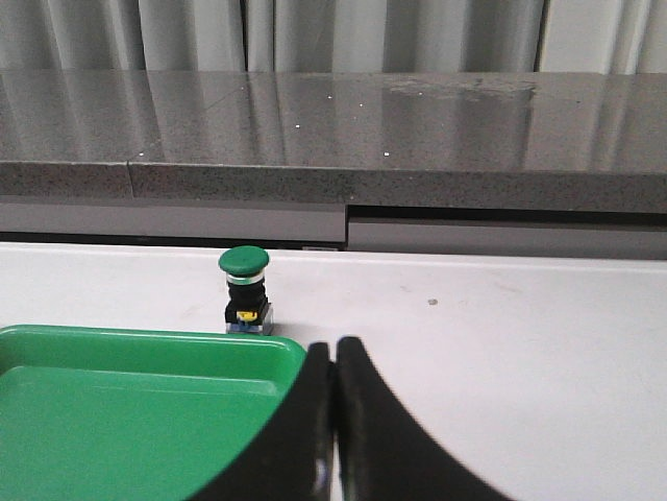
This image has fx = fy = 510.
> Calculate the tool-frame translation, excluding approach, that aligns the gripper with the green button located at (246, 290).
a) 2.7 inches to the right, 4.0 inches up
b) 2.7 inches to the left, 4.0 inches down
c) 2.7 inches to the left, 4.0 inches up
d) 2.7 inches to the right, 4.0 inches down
b)
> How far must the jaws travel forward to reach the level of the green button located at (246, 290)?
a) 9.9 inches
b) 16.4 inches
a)
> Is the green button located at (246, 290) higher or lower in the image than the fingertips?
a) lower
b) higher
b)
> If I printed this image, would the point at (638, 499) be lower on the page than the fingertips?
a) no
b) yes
b)
